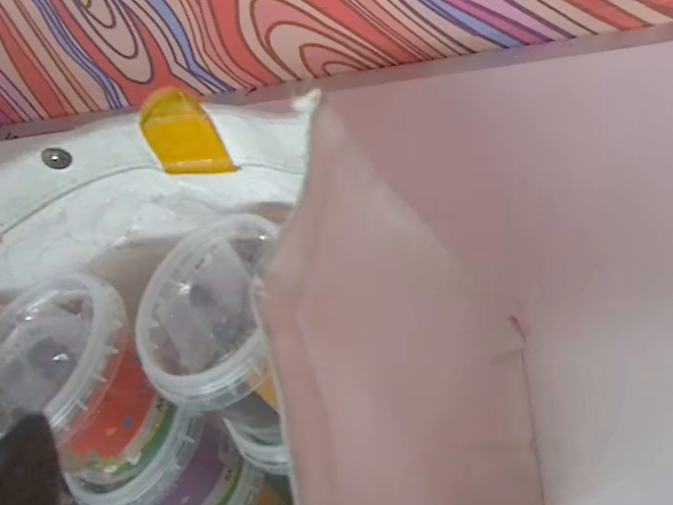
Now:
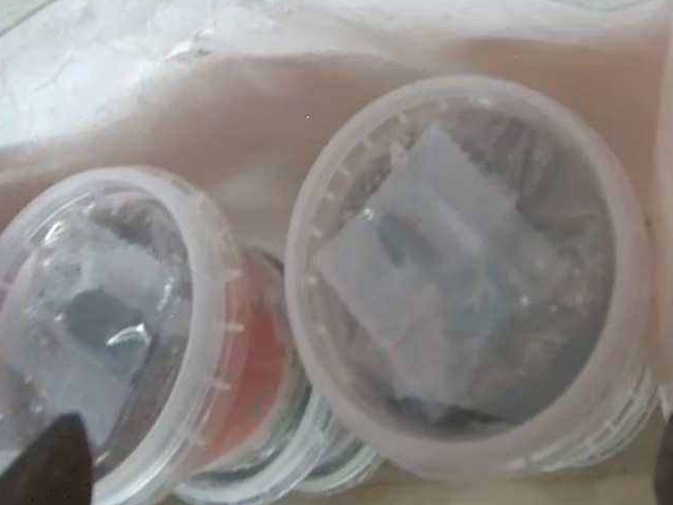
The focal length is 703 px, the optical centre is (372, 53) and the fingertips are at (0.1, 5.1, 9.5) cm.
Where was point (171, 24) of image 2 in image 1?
[113, 222]
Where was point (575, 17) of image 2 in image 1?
[296, 180]
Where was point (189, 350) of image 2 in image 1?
[83, 359]
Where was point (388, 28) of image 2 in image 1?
[227, 205]
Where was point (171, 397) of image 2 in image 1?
[69, 380]
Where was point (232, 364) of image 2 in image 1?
[109, 369]
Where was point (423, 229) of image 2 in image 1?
[211, 291]
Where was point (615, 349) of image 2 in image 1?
[262, 324]
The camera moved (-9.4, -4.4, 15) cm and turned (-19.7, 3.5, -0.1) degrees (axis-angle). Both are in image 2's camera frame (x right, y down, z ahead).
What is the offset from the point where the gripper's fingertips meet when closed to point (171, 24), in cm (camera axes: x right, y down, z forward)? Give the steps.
In image 1: (113, 222)
Lens distortion: small
With the camera's turn undone = (113, 222) rotated by (19.7, -3.5, 0.1) degrees = (69, -23)
Parallax in x = 69 - 171 = -102 px
Pixels from centre = 69 - 372 = -303 px
Depth = (focal length · move right - pixels from centre · move ahead) / parallax = (703 · (-9.4) - (-303) · 15) / (-102) = (-6608.2 - (-4545)) / (-102) = -2063.2 / (-102) = 20.2 cm
Right of the camera = (x - centre x) · depth / focal length = (171 - 372) · 20.2 / 703 = -5.8 cm
Down from the camera = (y - centre y) · depth / focal length = (24 - 53) · 20.2 / 703 = -0.8 cm
Offset = (right, down, depth) - fingertips = (-5.8, -0.8, 20.2) - (0.1, 5.1, 9.5) = (-5.9, -5.9, 10.7) cm
Between the fingers? no
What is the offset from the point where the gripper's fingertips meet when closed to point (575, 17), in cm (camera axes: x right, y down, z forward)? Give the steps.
In image 1: (296, 180)
Lens distortion: small
With the camera's turn undone = (296, 180) rotated by (19.7, -3.5, 0.1) degrees = (252, -64)
Parallax in x = 252 - 575 = -323 px
Pixels from centre = 252 - 372 = -120 px
Depth = (focal length · move right - pixels from centre · move ahead) / parallax = (703 · (-9.4) - (-120) · 15) / (-323) = (-6608.2 - (-1800)) / (-323) = -4808.2 / (-323) = 14.9 cm
Right of the camera = (x - centre x) · depth / focal length = (575 - 372) · 14.9 / 703 = 4.3 cm
Down from the camera = (y - centre y) · depth / focal length = (17 - 53) · 14.9 / 703 = -0.8 cm
Offset = (right, down, depth) - fingertips = (4.3, -0.8, 14.9) - (0.1, 5.1, 9.5) = (4.2, -5.9, 5.4) cm
Between the fingers? no
